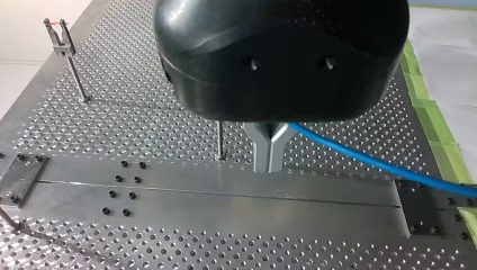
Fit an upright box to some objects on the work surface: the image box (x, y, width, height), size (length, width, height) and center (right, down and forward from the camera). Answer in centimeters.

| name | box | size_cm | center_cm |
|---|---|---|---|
| metal post | [216, 120, 9, 40] | [1.5, 1.3, 7.0] | [-3.0, 1.2, 56.8] |

